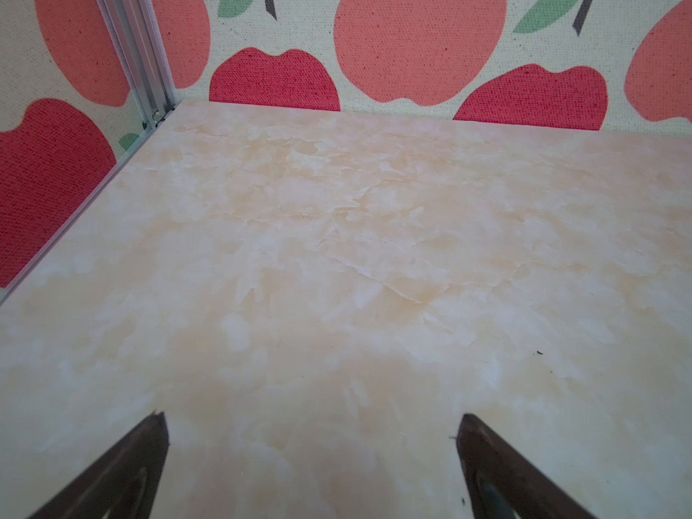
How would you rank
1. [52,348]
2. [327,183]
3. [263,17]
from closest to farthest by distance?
[52,348]
[327,183]
[263,17]

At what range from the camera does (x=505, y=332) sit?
202 millimetres

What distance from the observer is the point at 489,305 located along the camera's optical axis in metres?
0.21

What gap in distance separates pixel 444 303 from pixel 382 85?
0.30 meters

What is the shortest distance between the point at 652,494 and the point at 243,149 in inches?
14.11

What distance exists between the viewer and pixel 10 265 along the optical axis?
0.740 ft

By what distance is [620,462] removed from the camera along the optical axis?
0.539ft

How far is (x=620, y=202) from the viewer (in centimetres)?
30.4

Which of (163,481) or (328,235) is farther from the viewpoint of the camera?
(328,235)

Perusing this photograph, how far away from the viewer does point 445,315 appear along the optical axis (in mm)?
205

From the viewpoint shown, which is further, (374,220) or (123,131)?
(123,131)

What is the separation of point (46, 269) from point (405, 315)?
9.87 inches

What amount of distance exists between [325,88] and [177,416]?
387 mm

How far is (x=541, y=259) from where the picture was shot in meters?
0.25

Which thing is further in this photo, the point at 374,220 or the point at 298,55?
the point at 298,55

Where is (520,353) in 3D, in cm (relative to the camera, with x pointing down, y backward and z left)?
(5.3, -19.5, -10.3)

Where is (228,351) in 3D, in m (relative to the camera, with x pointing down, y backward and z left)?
(0.051, -0.171, 0.071)

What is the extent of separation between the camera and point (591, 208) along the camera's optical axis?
29.3 centimetres

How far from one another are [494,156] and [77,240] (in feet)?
1.30

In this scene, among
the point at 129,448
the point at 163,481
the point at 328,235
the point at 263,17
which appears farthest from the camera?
the point at 263,17

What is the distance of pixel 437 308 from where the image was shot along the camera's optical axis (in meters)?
0.21

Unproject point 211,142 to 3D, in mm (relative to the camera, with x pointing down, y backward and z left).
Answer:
(-119, -309, 148)

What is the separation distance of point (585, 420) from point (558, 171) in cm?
24.1
